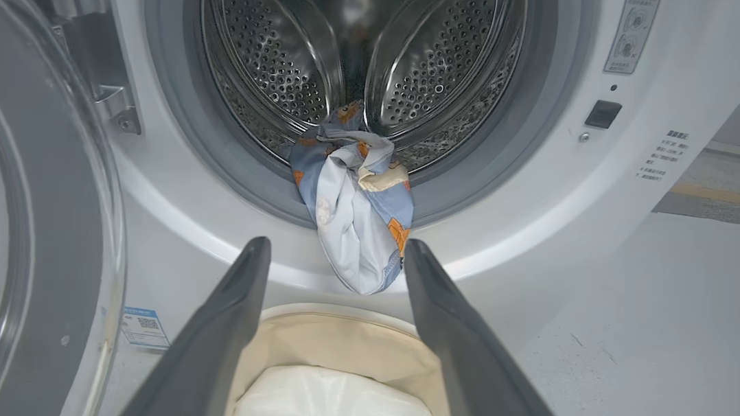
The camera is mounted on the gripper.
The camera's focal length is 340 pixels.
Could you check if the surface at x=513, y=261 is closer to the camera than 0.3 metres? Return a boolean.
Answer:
false
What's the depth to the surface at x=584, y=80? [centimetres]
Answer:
26.0 centimetres
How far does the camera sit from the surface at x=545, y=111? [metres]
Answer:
0.273 metres
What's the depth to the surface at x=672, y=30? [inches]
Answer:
9.1 inches
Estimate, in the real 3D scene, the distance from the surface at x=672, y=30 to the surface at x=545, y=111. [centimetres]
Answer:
9.2 centimetres
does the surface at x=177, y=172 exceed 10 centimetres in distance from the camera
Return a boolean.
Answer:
true
